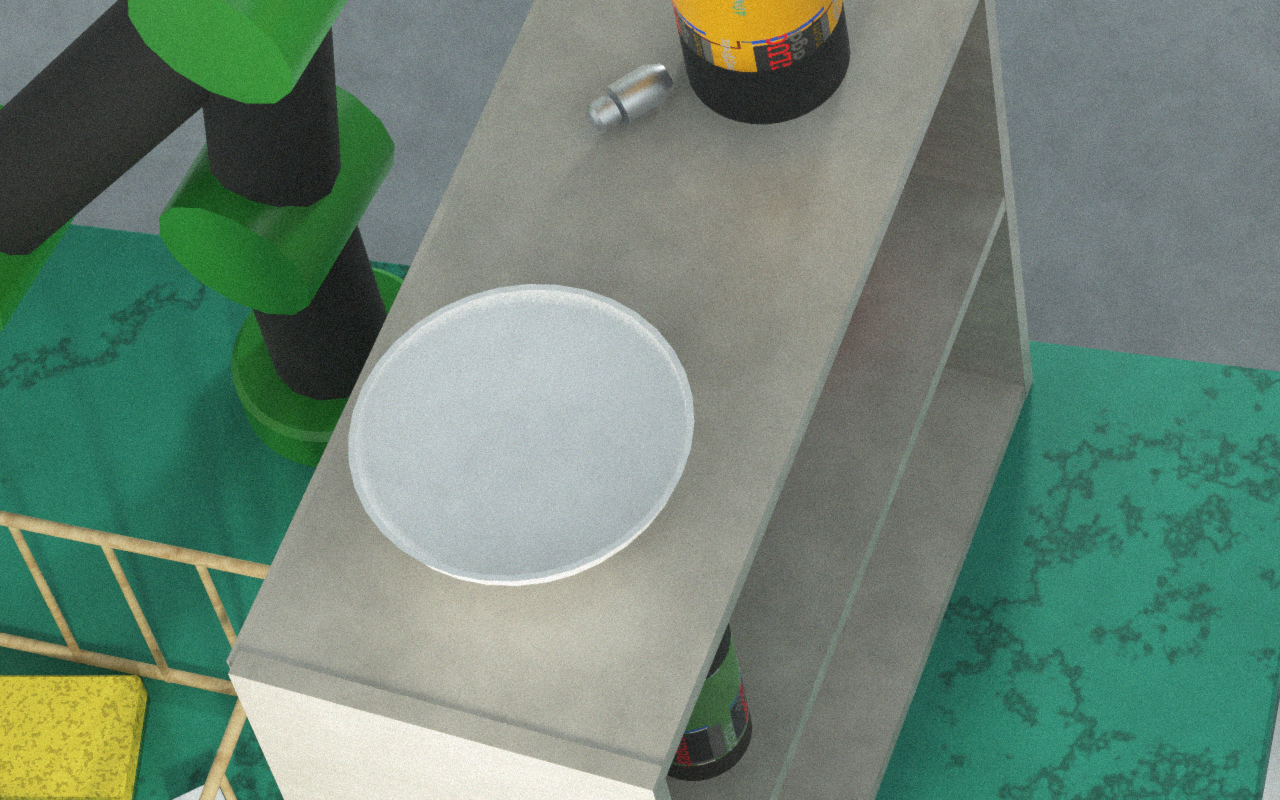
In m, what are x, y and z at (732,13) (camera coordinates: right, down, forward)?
(0.041, -0.170, 1.858)

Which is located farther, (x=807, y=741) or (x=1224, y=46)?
(x=1224, y=46)

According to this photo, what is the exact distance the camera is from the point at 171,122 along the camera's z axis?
6.817 feet

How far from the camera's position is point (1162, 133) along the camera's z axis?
129.49 inches

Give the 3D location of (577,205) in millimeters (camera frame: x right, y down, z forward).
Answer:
(-28, -88, 1916)

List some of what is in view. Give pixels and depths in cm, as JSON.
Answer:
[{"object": "bowl", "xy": [521, 434], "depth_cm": 184.9}]

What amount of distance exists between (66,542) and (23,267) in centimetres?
15.7

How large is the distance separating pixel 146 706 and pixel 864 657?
0.379 metres

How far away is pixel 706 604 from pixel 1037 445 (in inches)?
19.21

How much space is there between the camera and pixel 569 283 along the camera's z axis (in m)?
1.894

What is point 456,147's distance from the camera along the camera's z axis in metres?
3.373

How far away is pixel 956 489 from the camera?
2.222m

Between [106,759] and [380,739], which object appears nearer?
[380,739]

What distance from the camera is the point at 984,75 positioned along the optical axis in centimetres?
202.1

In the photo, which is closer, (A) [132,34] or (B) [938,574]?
(A) [132,34]

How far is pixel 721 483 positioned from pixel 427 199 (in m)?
1.548

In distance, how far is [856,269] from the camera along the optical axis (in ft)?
6.158

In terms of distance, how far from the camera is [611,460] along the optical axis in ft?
6.022
